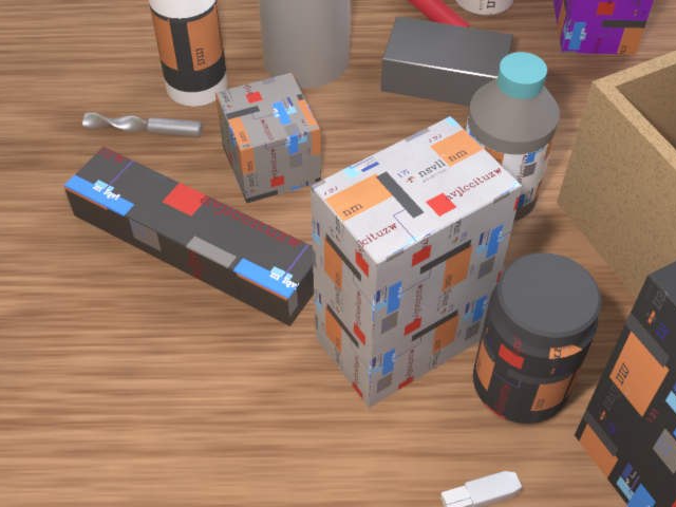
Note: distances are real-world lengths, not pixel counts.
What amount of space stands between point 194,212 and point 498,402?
0.240 meters

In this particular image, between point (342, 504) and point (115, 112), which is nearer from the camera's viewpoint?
point (342, 504)

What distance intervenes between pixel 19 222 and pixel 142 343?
0.146m

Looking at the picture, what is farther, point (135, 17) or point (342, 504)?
point (135, 17)

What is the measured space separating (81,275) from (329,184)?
9.46 inches

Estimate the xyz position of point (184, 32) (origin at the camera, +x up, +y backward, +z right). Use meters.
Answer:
(0.165, -0.697, -0.114)

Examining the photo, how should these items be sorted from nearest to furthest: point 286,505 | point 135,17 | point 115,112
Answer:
point 286,505 → point 115,112 → point 135,17

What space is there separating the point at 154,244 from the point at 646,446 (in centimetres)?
34.4

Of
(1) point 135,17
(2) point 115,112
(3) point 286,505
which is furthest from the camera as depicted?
(1) point 135,17

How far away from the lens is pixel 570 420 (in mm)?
591

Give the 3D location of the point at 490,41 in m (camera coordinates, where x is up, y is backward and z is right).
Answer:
(0.169, -0.750, 0.121)

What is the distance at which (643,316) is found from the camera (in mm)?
464

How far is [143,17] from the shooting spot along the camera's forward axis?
824 mm

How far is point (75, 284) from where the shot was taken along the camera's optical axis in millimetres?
653

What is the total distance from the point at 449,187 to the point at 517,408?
154 millimetres

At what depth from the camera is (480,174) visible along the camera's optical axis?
19.92 inches

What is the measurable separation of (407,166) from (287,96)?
0.198m

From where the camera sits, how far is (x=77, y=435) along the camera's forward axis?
584mm

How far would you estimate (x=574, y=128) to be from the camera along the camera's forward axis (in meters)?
0.743

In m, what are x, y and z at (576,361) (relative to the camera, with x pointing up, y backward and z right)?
(-0.061, -0.533, 0.134)

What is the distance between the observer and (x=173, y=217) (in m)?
0.643

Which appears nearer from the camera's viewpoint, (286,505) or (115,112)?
(286,505)

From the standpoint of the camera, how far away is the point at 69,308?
0.640m
